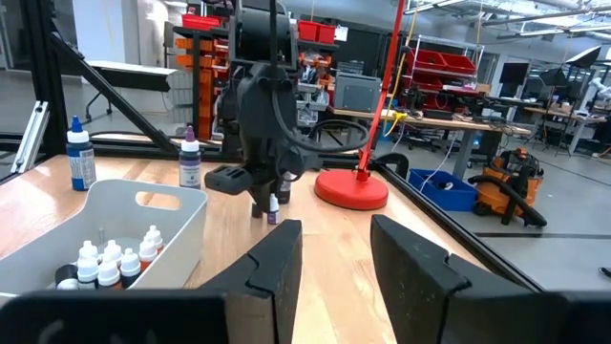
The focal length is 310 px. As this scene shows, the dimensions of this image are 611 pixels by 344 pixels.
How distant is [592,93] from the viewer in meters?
4.681

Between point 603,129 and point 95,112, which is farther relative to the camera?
point 603,129

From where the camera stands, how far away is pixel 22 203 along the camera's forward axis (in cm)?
44.3

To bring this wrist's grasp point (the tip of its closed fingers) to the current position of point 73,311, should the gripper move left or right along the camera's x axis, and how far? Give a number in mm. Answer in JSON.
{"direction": "left", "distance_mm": 37}

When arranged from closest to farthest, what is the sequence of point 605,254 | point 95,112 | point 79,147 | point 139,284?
point 139,284, point 79,147, point 605,254, point 95,112

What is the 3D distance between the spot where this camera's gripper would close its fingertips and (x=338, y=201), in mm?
451

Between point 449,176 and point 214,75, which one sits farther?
point 449,176

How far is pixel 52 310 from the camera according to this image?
3.4 centimetres

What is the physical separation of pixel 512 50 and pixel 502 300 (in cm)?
649.3

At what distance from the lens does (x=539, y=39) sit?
5.065 m

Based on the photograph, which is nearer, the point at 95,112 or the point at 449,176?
the point at 449,176

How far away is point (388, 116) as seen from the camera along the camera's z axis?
7.479 ft

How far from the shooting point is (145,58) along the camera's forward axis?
486.0 cm

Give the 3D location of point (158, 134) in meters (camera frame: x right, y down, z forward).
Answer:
(-0.322, -0.088, 0.664)

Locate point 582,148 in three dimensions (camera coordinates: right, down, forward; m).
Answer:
(4.974, -0.474, 5.477)

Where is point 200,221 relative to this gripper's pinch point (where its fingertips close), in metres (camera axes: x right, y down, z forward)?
(-0.127, 0.032, 0.225)

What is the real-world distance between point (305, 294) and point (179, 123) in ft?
9.871

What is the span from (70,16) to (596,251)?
663.1cm

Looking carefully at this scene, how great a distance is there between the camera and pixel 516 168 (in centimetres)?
259.4

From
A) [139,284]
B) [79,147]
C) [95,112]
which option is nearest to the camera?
[139,284]

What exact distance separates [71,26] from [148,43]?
1002mm

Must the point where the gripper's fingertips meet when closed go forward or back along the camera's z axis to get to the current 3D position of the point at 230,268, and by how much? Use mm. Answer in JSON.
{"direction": "back", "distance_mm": 44}

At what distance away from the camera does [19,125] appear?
117.98 inches

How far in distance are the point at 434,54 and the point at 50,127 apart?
196.99 inches

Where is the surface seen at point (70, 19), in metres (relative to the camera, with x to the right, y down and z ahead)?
(-3.405, -2.234, 4.377)

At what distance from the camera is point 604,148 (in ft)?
17.473

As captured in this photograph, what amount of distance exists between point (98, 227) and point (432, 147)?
485.1 cm
